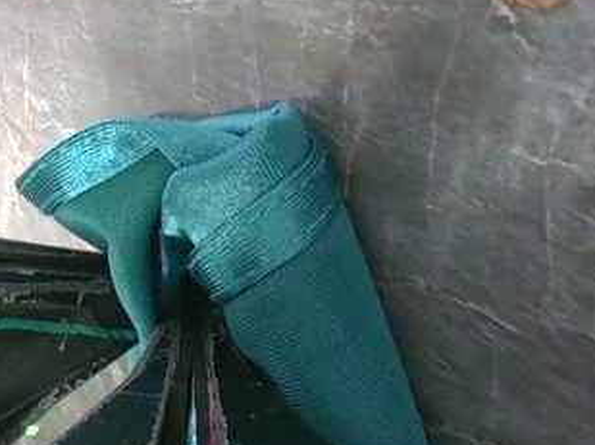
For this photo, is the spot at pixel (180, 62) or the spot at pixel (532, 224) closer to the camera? The spot at pixel (532, 224).
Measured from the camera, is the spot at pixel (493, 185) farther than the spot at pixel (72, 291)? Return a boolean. False
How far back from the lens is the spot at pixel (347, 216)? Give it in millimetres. Roughly 114 millimeters.
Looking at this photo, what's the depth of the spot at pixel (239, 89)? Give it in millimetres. Roughly 129 millimeters.
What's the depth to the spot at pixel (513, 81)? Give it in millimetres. Roughly 89 millimeters.
